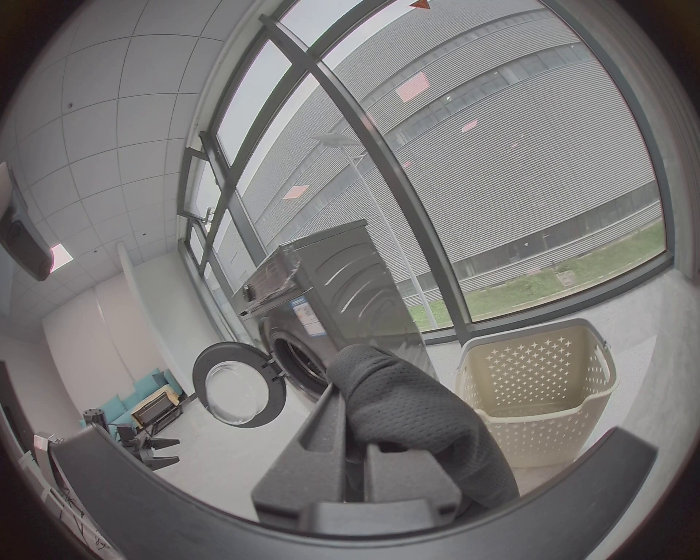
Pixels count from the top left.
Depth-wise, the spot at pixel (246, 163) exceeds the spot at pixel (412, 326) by 77 cm.
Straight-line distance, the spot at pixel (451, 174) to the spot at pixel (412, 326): 72 cm.
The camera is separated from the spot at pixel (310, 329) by 48 cm.
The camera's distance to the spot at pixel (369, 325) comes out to 55 cm.
